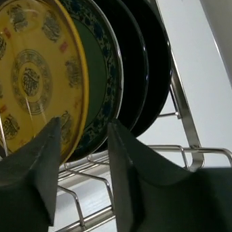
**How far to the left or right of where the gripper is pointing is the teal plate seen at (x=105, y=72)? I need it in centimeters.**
1.5 cm right

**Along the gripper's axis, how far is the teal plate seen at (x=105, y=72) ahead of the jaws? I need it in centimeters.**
5.7 cm

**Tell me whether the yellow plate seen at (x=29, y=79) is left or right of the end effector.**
left

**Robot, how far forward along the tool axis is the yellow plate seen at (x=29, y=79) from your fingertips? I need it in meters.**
0.070 m

